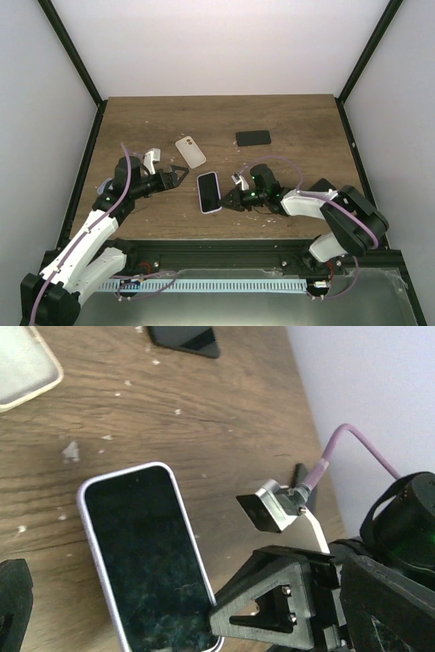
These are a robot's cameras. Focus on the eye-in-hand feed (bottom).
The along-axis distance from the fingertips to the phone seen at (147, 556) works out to 0.11 m.
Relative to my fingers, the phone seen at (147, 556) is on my left.
